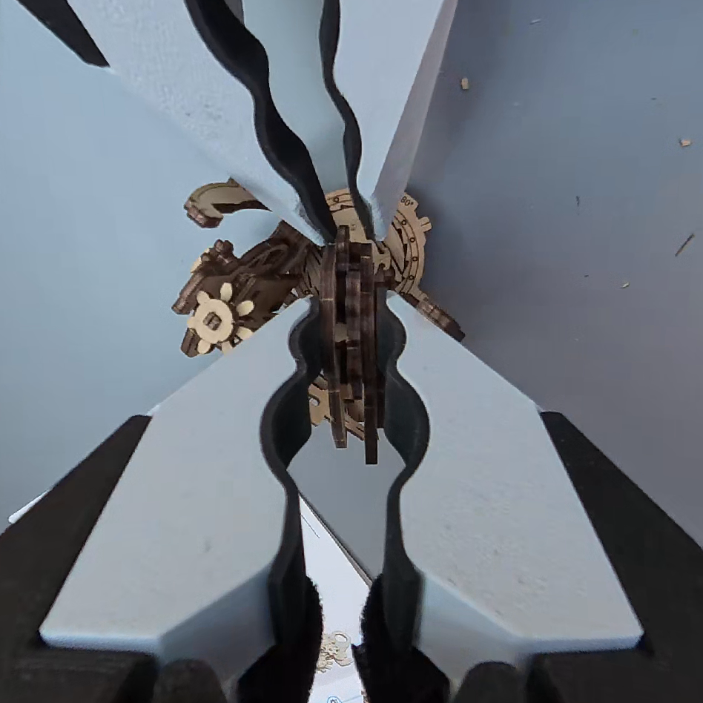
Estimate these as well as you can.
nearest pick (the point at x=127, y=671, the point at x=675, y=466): The point at x=127, y=671
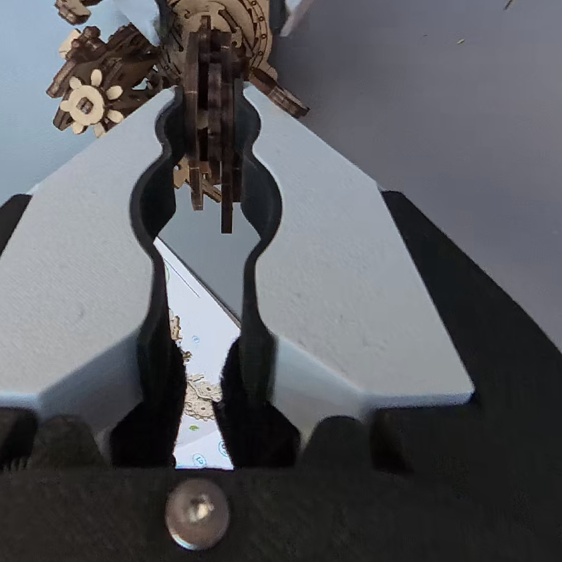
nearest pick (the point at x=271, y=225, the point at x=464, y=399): The point at x=464, y=399
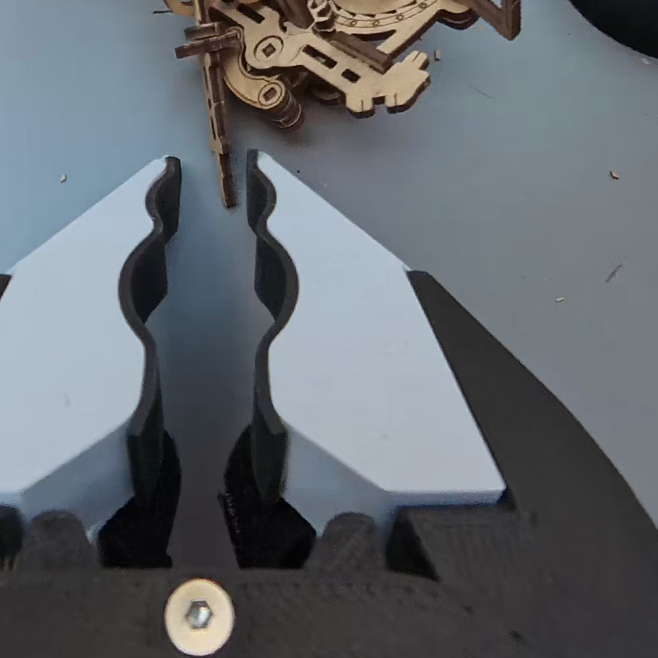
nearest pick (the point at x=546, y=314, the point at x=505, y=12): The point at x=505, y=12
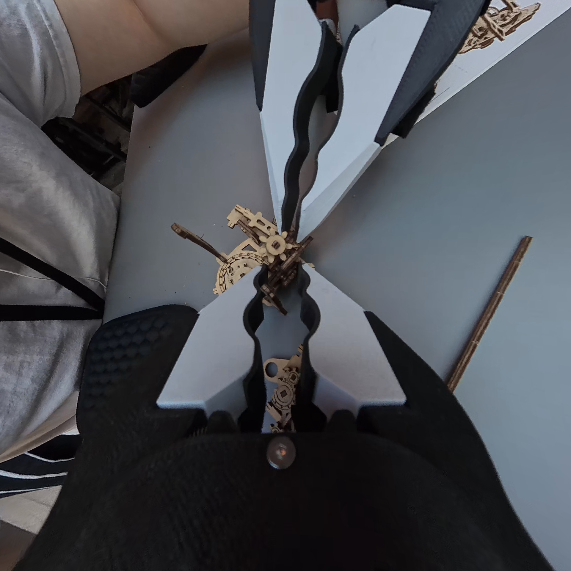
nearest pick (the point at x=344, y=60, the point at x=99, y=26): The point at x=344, y=60
